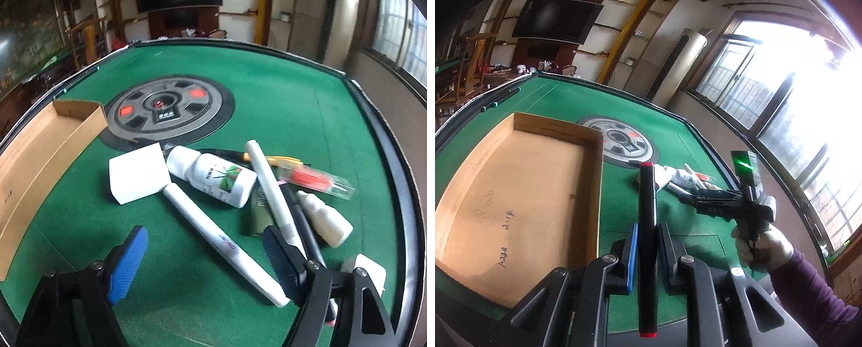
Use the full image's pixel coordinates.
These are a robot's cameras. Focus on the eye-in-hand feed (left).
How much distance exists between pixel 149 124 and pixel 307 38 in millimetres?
2172

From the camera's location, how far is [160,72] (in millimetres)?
361

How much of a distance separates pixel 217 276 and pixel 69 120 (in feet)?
1.193

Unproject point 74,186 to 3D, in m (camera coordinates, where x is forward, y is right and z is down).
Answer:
(0.174, -0.170, 0.015)

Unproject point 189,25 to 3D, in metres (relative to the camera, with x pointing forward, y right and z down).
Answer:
(1.844, -0.295, -2.000)

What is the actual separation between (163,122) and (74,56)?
1.412 m

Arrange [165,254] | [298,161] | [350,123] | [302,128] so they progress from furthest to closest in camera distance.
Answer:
[350,123]
[302,128]
[298,161]
[165,254]

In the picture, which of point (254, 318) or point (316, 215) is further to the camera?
point (316, 215)

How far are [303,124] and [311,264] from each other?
0.775ft

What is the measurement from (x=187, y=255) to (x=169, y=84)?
0.300 m

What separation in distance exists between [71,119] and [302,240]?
0.403m

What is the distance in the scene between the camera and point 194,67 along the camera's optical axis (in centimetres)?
37.6

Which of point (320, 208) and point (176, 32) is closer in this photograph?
point (320, 208)

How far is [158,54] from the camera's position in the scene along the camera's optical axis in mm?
464

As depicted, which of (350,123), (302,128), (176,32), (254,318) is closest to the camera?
(254,318)

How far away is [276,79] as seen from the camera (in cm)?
34.9

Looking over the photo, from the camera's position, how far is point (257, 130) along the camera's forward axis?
23.4cm

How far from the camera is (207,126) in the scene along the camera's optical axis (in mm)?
235

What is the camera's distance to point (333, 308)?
9.4 centimetres

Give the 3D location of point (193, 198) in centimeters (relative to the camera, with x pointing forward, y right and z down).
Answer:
(17.1, -1.9, 2.4)

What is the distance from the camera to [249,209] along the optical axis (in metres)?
0.164

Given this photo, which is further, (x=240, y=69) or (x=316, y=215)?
(x=240, y=69)

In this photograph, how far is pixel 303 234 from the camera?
0.443 ft
